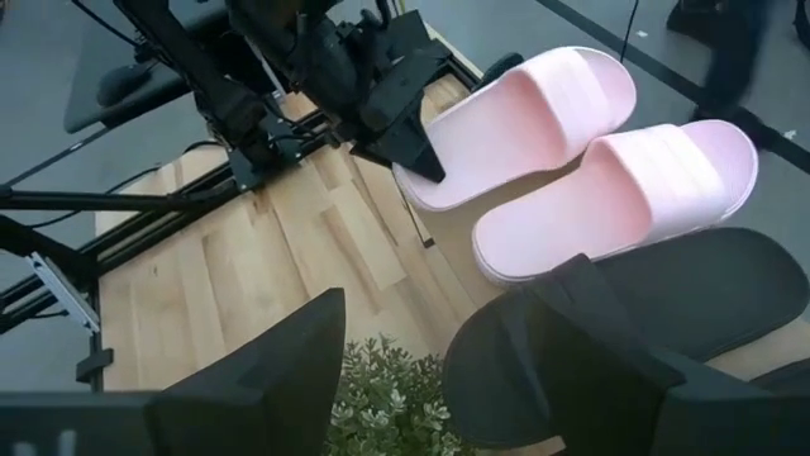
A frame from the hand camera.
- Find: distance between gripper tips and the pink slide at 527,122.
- 338 millimeters
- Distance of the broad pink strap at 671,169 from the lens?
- 320 millimeters
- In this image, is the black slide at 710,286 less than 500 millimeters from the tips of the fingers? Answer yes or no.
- Yes
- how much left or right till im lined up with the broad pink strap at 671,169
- Right: 202 millimeters
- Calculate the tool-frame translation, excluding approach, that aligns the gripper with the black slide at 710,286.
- Right: 205 millimeters, then down: 80 millimeters
